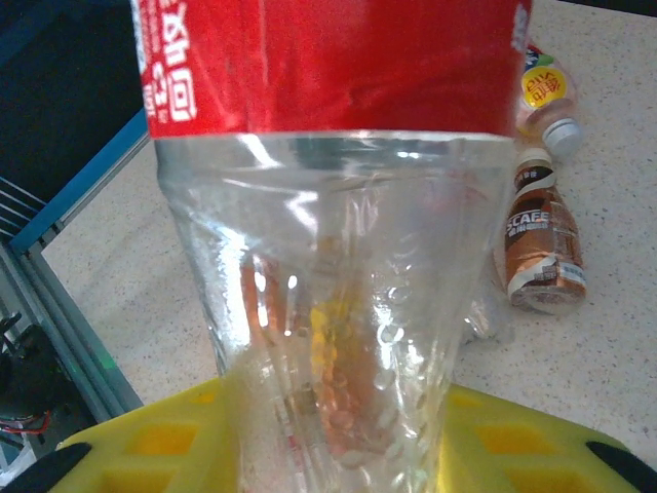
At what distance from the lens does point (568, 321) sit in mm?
347

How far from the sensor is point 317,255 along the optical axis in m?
0.071

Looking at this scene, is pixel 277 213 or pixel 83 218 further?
pixel 83 218

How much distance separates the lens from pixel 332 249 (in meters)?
0.071

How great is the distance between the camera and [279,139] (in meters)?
0.066

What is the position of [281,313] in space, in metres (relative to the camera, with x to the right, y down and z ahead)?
(-0.008, 0.011, 0.069)

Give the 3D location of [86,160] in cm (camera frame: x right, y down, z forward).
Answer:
(-42.6, -15.7, 69.7)

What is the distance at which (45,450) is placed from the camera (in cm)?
44.9

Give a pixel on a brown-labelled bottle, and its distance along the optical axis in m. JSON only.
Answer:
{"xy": [542, 247], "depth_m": 0.322}

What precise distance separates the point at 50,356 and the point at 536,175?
59.7 centimetres

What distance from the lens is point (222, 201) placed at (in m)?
0.071

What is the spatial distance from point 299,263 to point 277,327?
0.46 inches

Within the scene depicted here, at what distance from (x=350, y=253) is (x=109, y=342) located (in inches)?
20.43

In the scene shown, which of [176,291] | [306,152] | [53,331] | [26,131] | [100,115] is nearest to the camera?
[306,152]

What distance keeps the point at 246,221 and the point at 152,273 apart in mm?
502

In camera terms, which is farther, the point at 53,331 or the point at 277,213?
the point at 53,331

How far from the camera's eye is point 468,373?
1.162 feet

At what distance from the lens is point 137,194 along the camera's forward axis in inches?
23.70
